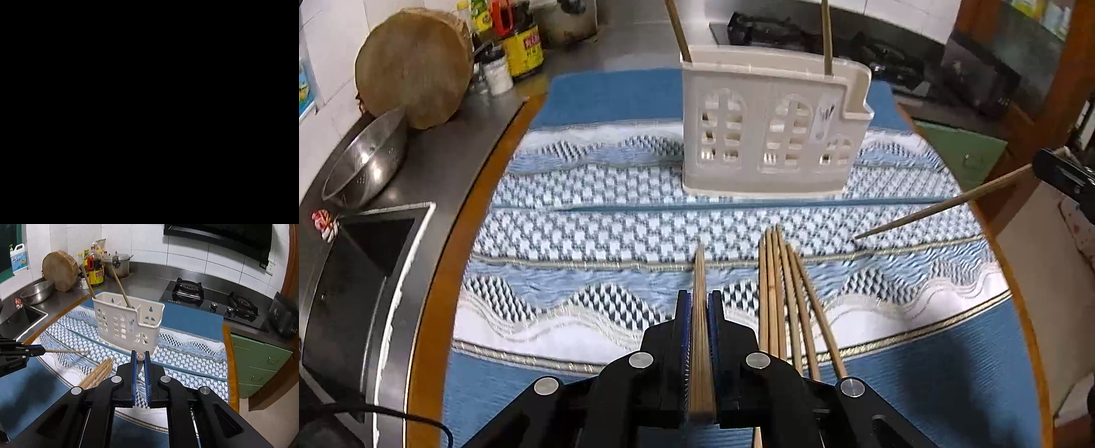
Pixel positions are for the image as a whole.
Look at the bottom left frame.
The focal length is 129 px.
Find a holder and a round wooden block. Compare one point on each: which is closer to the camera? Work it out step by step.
Holder: at (126, 322), depth ≈ 31.7 cm
Round wooden block: at (60, 273), depth ≈ 71.7 cm
Compare the depths: 31.7 < 71.7
Closer to the camera: holder
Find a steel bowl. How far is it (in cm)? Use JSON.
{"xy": [36, 294], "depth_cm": 61.1}
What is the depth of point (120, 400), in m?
0.065
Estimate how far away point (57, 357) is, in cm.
34.2
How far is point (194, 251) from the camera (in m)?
0.829
